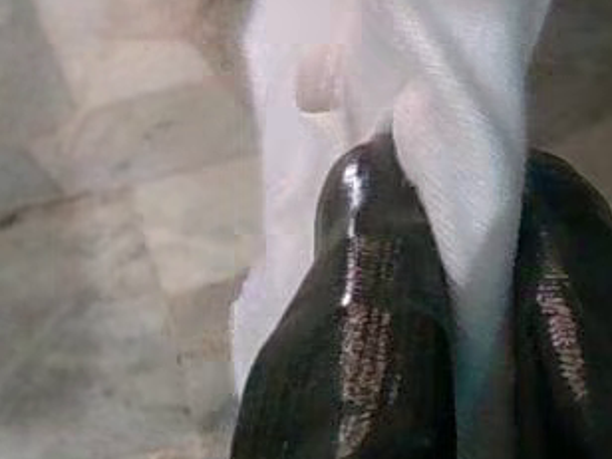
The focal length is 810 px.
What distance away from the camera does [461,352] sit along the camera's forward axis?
68 mm

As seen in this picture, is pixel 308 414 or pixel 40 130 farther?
pixel 40 130

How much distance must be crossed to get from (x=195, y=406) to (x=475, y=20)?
79.7 centimetres

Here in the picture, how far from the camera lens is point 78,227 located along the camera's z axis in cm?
93.9

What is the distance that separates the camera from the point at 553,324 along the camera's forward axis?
6.2 cm

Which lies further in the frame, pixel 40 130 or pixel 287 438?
pixel 40 130

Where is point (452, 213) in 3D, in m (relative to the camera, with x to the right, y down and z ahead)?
(0.013, -0.001, 0.069)

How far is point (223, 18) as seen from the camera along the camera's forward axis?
1.042 meters

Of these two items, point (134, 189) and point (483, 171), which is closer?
point (483, 171)

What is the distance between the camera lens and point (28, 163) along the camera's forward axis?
3.221 ft

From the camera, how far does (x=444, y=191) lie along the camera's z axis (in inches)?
2.75

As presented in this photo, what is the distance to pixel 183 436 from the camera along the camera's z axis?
830 millimetres

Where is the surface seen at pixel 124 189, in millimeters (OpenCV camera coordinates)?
(-203, -48, 950)

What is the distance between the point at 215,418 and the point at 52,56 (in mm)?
512

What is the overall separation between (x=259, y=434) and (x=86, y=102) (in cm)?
99.6

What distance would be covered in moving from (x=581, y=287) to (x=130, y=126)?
3.146ft

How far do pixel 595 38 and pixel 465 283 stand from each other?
0.993m

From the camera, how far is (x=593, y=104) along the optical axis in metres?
0.924

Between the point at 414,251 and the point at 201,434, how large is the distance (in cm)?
79.2

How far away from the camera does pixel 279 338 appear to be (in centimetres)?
6.7

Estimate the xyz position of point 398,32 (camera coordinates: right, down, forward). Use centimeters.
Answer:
(1.0, -2.0, 8.1)
